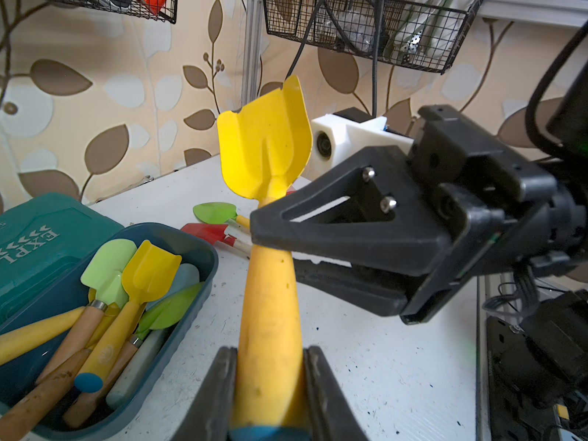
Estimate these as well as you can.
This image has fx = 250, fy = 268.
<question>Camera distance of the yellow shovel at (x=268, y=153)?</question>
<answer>I'd estimate 7.0 inches.</answer>
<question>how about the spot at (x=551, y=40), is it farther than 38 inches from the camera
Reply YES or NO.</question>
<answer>NO</answer>
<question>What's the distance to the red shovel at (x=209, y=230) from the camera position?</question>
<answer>17.9 inches, roughly.</answer>
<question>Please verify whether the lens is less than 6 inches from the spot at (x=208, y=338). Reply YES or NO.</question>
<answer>NO</answer>
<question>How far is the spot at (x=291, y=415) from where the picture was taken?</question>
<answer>It's about 2.5 inches away.</answer>
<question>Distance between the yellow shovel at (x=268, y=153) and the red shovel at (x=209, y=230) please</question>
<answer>They're about 12.5 inches apart.</answer>
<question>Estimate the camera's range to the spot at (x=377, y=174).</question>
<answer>It's 5.0 inches away.</answer>
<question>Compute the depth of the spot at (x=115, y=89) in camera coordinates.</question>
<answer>Depth: 17.8 inches.</answer>
